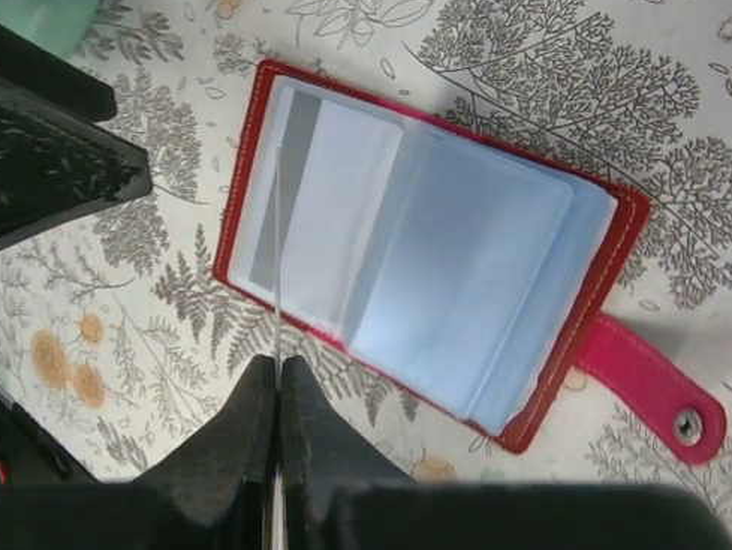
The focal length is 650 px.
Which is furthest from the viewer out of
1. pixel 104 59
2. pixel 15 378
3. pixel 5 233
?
pixel 15 378

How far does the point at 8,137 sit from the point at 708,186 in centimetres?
20.1

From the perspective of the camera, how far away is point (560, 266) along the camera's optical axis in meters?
0.22

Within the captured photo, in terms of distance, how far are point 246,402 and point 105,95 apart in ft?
0.62

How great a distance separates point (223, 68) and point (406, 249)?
0.12m

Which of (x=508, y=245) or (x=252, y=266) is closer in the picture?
(x=508, y=245)

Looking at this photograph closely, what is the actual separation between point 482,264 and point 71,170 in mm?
139

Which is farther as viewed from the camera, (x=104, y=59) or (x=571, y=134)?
(x=104, y=59)

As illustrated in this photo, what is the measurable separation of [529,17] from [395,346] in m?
0.12

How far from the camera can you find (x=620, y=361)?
0.22 meters

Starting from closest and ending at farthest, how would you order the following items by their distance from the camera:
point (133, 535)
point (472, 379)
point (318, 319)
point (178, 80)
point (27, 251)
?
point (133, 535) → point (472, 379) → point (318, 319) → point (178, 80) → point (27, 251)

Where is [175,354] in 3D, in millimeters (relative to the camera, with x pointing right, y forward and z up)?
(-102, 337, -43)

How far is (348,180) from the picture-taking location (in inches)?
10.04

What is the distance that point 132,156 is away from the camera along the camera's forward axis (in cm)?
18.1

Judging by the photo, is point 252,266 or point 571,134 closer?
point 571,134

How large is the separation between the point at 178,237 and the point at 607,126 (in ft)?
0.66

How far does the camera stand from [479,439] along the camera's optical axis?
0.26 metres

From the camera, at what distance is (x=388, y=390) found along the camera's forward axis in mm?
276

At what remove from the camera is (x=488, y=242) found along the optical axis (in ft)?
0.76

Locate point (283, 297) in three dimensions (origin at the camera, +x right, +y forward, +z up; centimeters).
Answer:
(-3.7, 28.2, -1.0)

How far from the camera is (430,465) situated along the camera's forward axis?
0.896 ft

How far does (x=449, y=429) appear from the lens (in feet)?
0.87

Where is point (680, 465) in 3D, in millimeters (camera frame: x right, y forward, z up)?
(103, 226, -63)
